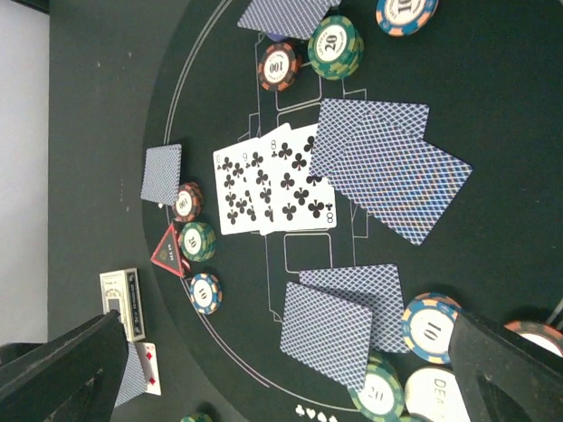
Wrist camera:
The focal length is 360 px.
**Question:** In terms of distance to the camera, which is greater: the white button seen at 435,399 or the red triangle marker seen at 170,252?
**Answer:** the red triangle marker

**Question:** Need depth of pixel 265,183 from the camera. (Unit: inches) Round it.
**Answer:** about 13 inches

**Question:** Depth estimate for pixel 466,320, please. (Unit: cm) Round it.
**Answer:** about 9 centimetres

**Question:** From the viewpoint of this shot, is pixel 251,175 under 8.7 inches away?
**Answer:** no

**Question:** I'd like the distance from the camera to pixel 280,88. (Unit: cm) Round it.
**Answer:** about 30 centimetres

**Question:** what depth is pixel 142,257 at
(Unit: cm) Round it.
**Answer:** about 45 centimetres

